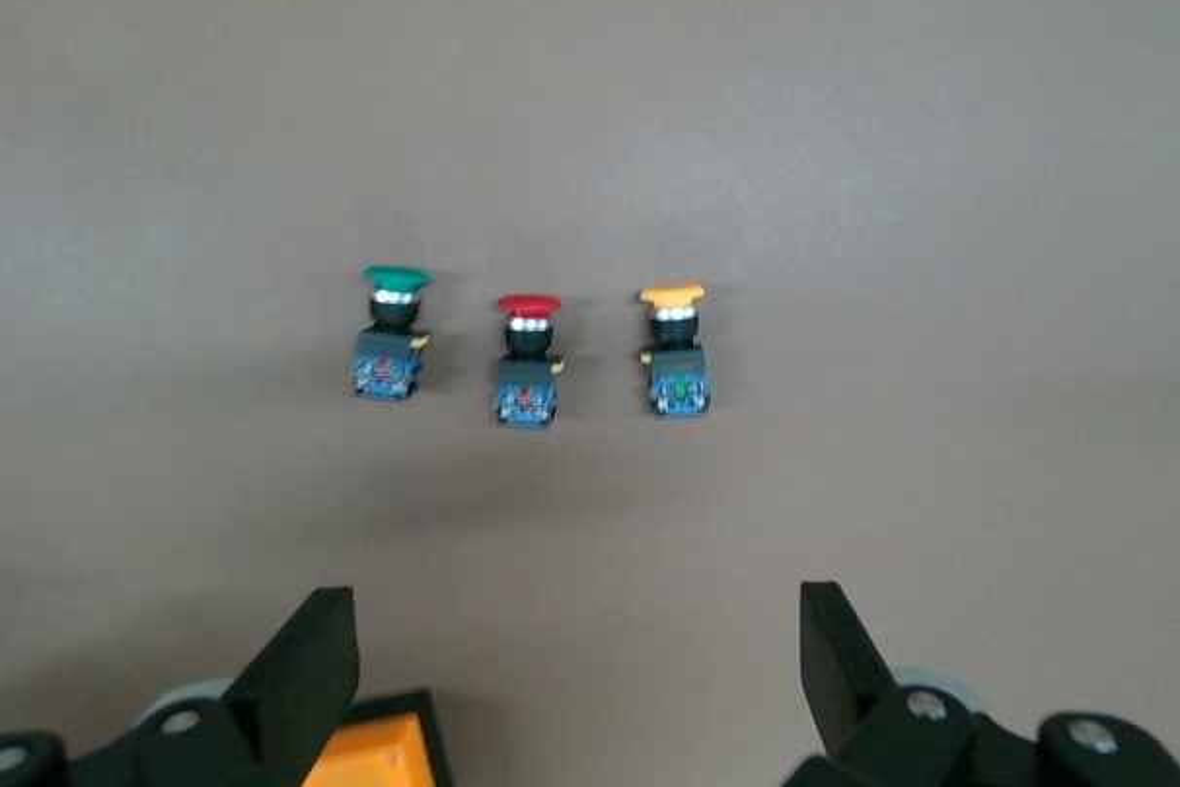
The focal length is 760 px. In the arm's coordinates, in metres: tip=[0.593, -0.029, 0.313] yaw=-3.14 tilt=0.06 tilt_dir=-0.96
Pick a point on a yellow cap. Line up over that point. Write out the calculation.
Yellow cap: pixel (676, 295)
Spot straight below the gripper: (622, 382)
Gap right in the picture ≈ 0.033 m
Gap up in the picture ≈ 0.056 m
Picture right, in the arm's axes = (cos(yaw), sin(yaw)) = (cos(-3.14), sin(-3.14)) = (-1.000, -0.002)
Picture up, in the arm's axes = (-sin(yaw), cos(yaw)) = (0.002, -1.000)
Move = gap right × picture right + gap up × picture up = 0.033 × (-1.000, -0.002) + 0.056 × (0.002, -1.000) = (-0.033, -0.056) m
Target = tip + move = (0.593, -0.029) + (-0.033, -0.056) = (0.560, -0.085) m
Length of the move = √((-0.033)² + (-0.056)²) = 0.065 m
Lined up before the move (within 0.02 m)? 0.065 ≥ 0.02, so no
